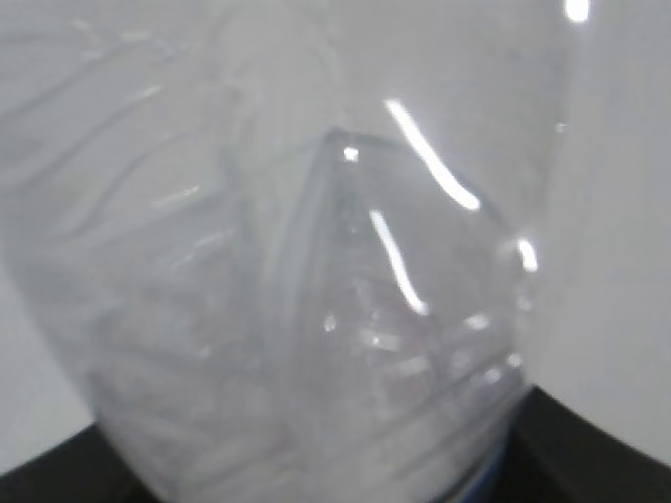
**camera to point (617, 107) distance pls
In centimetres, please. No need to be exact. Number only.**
30

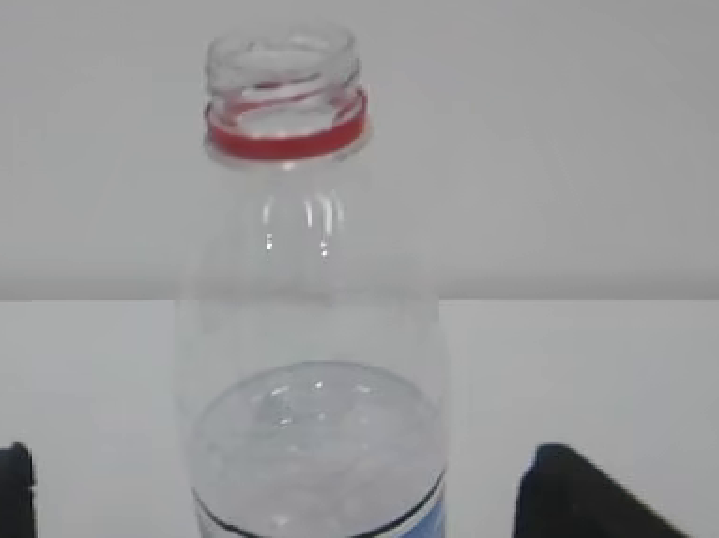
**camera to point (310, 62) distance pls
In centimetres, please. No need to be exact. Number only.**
17

